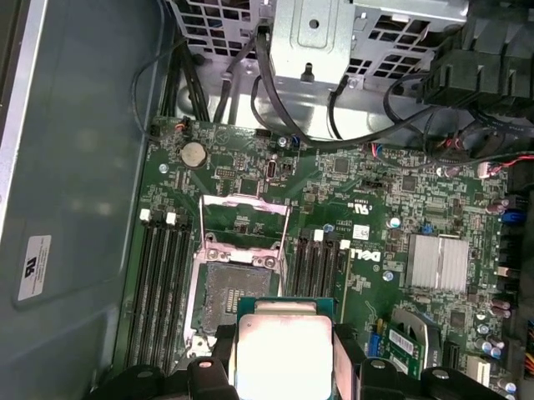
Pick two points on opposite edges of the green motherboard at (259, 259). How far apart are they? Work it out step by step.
True size ≈ 30.0 cm
Opposite edges: (132, 243), (495, 290)
Size in the image = √((495 - 132)² + (290 - 243)²) = 366 px
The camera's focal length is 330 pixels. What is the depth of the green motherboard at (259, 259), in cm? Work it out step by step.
Distance = focal length · true size / size in the image = 330 · 30.0 / 366 = 27.0 cm
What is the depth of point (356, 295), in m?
0.269
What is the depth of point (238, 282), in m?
0.265
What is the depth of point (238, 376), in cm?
14.6
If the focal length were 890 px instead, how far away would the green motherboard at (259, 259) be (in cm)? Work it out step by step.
Distance = focal length · true size / size in the image = 890 · 30.0 / 366 = 73.0 cm
